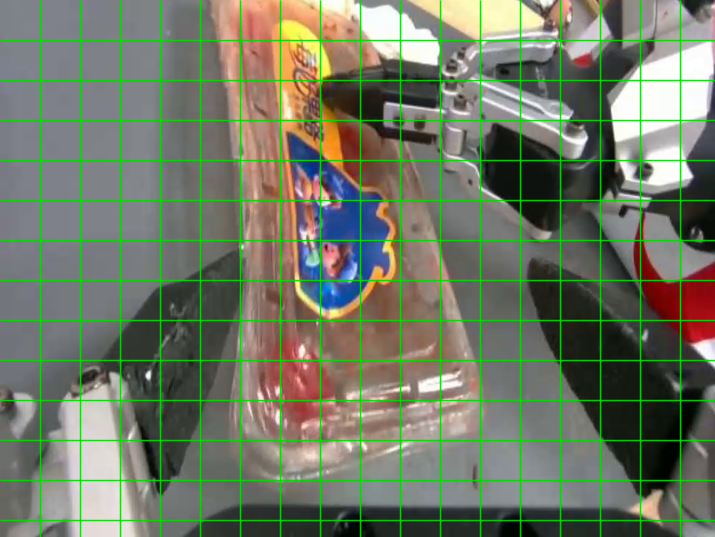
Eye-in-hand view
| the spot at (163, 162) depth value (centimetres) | 15.7 |
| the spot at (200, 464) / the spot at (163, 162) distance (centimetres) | 9.7 |
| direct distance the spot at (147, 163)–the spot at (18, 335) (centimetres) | 6.7 |
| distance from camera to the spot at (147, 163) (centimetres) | 15.3 |
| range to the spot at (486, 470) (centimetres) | 17.3 |
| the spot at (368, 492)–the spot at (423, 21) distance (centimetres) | 36.3 |
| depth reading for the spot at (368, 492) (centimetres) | 13.9 |
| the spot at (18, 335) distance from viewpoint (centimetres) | 10.7 |
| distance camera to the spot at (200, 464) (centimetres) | 11.7 |
